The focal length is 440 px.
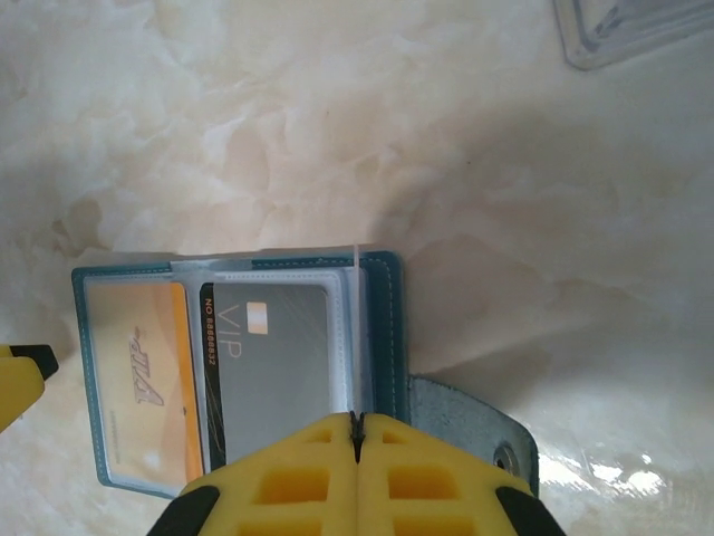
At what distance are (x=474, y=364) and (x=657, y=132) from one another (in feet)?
0.254

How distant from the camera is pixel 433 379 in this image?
0.455 ft

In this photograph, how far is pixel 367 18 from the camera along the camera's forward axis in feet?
0.444

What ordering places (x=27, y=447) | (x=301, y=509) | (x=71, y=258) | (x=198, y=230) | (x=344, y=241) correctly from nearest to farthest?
(x=301, y=509) → (x=344, y=241) → (x=198, y=230) → (x=71, y=258) → (x=27, y=447)

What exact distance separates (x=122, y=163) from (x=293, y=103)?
9.2cm

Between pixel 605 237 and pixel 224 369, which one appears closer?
pixel 605 237

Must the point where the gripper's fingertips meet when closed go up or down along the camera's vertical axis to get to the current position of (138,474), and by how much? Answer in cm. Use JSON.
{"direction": "down", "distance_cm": 5.4}

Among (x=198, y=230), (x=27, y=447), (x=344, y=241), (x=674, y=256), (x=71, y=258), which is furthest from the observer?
(x=27, y=447)

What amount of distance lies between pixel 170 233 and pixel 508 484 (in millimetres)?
163

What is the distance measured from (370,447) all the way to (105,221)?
18.0 cm

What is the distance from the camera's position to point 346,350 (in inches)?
5.44

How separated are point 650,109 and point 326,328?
10.6cm

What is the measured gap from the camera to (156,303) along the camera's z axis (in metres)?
0.176

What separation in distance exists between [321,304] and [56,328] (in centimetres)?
17.1

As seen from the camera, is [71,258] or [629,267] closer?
[629,267]

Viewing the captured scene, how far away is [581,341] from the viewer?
0.390 feet

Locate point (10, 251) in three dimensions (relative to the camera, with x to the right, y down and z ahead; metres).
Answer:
(-0.190, -0.012, 0.238)

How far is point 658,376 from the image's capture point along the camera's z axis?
0.112m

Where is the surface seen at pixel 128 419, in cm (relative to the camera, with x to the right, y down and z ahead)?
(-10.0, 6.4, 19.1)

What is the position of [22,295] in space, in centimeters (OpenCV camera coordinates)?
(-18.3, 1.2, 23.7)

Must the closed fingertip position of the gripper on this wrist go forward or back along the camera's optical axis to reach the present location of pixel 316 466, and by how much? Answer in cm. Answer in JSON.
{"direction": "back", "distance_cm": 2.3}

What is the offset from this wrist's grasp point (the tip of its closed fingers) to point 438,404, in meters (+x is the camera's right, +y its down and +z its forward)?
(0.024, 0.005, 0.041)

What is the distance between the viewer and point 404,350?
13.9 centimetres

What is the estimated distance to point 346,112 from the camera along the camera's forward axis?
0.142 meters

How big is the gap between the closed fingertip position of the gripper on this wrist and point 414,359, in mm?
51

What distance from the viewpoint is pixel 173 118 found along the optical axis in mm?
175

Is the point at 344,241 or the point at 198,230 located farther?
the point at 198,230
